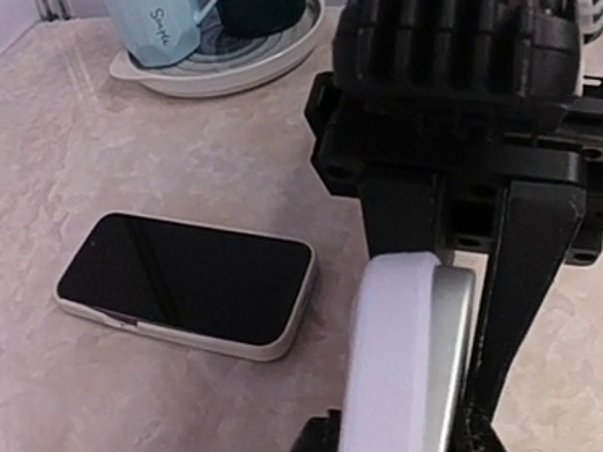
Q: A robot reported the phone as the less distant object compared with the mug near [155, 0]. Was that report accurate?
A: yes
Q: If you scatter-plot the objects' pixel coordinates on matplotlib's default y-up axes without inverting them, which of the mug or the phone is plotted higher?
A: the phone
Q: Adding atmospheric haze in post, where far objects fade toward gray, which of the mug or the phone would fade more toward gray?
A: the mug
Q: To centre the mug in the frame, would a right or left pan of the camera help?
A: left
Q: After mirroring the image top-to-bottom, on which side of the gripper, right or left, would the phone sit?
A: left
